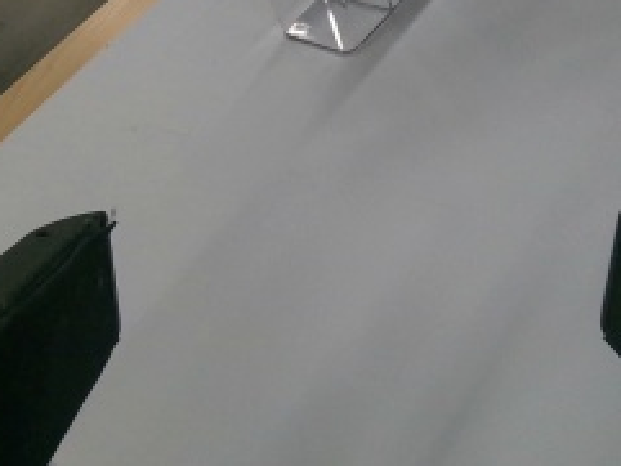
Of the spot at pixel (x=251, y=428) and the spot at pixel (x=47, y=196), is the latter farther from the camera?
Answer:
Yes.
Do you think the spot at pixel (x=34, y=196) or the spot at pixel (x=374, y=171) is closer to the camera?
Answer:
The spot at pixel (x=374, y=171).
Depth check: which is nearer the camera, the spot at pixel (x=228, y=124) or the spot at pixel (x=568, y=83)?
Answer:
The spot at pixel (x=568, y=83).
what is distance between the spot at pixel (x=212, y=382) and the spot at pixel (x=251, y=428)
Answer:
Around 2.8cm.
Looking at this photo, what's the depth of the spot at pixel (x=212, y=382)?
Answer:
Around 23.9cm.
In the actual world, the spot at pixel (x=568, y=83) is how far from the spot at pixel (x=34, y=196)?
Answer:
Around 30.9cm.
